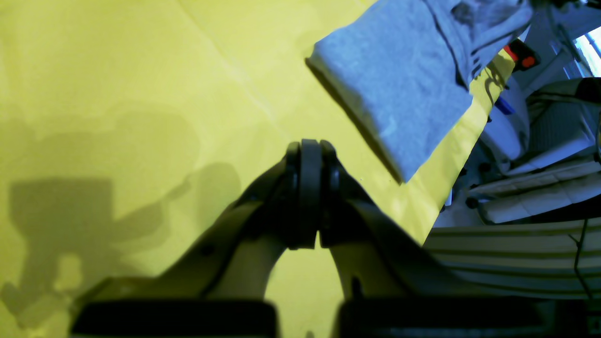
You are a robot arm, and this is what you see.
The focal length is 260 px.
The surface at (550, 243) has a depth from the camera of 26.8 cm.
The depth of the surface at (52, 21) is 15.2 cm.
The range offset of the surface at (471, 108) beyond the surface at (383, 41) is 8.7 cm.
